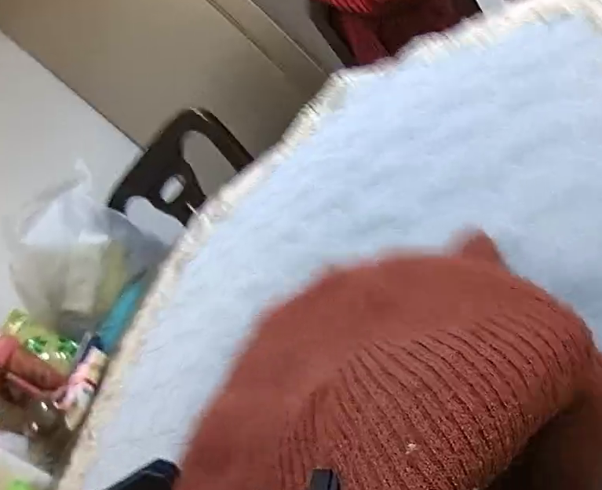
what is distance of the surface at (552, 34) to the camera
Tell me briefly.

Looking through the camera, the surface at (552, 34) is about 13.0 inches away.

what is distance of the surface at (231, 207) to the camera
Tell me briefly.

Looking through the camera, the surface at (231, 207) is about 26.3 inches away.

what is distance of the surface at (553, 387) to the camera
Tell me briefly.

Looking through the camera, the surface at (553, 387) is about 3.6 inches away.

what is distance of the surface at (52, 304) to the camera
Tell me briefly.

Looking through the camera, the surface at (52, 304) is about 40.1 inches away.

what is distance of the surface at (585, 484) to the camera
Tell me briefly.

Looking through the camera, the surface at (585, 484) is about 4.0 inches away.

what is distance of the surface at (6, 281) to the camera
Tell me briefly.

Looking through the camera, the surface at (6, 281) is about 40.8 inches away.

